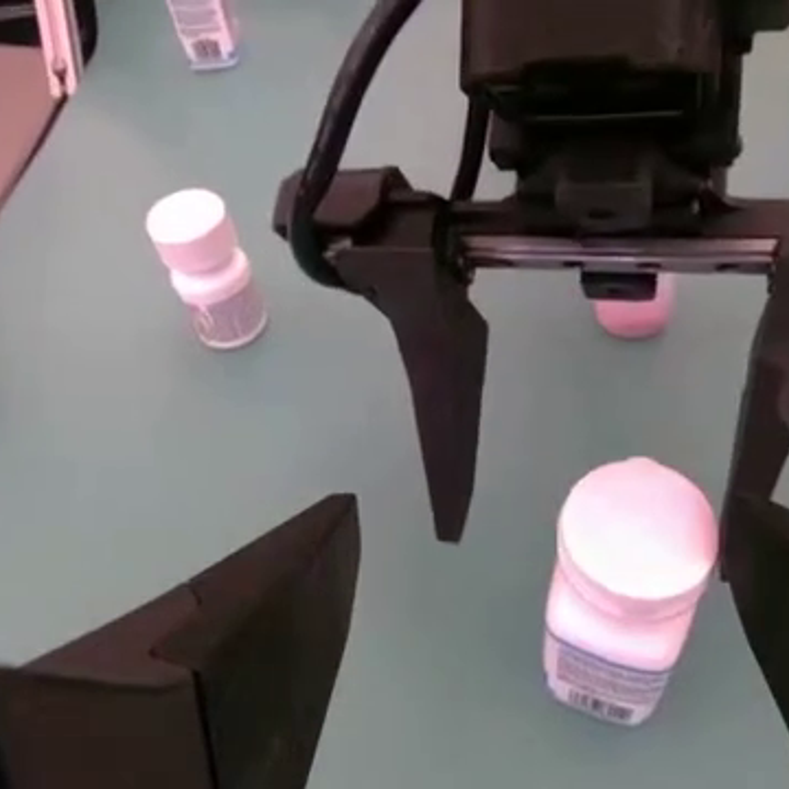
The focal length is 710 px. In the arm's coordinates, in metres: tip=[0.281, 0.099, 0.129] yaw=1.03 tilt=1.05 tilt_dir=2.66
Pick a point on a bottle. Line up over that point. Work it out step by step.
Bottle: pixel (630, 590)
Going straight down, the gripper lands at: (550, 749)
Error right in the image ≈ 0.020 m
Error up in the image ≈ 0.015 m
Image right, in the arm's axes = (cos(yaw), sin(yaw)) = (cos(1.03), sin(1.03)) = (0.515, 0.857)
Image up, in the arm's axes = (-sin(yaw), cos(yaw)) = (-0.857, 0.515)
Move = error right × image right + error up × image up = 0.020 × (0.515, 0.857) + 0.015 × (-0.857, 0.515) = (-0.003, 0.025) m
New position = tip + move = (0.281, 0.099) + (-0.003, 0.025) = (0.278, 0.124) m
Length of the move = √((-0.003)² + 0.025²) = 0.025 m
Lined up already (within 0.02 m)? 0.025 ≥ 0.02, so no
